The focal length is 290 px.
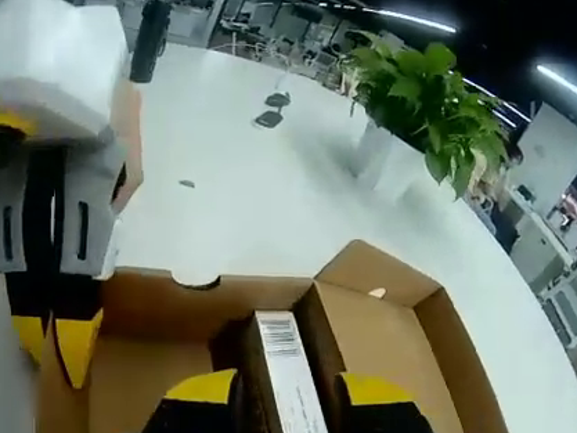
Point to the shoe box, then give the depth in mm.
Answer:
[421,338], 240 mm

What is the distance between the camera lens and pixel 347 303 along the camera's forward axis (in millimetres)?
194

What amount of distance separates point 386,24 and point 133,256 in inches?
220.31

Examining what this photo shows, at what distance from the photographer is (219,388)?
84mm

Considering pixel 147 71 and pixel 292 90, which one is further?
pixel 292 90

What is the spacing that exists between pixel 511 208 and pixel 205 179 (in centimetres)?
318.9

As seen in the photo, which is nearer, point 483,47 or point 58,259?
point 58,259

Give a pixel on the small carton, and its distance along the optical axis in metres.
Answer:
(287,393), 0.144 metres

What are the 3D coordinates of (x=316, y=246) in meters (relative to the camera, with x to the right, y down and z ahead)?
(0.036, 0.039, 0.372)

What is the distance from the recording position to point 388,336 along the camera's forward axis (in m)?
0.201

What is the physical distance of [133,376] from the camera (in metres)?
0.164

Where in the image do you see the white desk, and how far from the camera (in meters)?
[255,186], 0.427 meters

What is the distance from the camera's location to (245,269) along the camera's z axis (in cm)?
29.5

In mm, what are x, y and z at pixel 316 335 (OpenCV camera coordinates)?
(18, 74, 172)

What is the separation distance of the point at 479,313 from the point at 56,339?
572 millimetres

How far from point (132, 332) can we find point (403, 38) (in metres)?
5.594

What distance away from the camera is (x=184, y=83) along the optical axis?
2.308 ft

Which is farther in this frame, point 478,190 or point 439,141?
point 478,190

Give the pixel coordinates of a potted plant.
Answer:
[421, 96]

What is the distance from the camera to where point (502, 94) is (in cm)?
356.6

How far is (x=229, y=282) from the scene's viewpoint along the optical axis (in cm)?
16.5
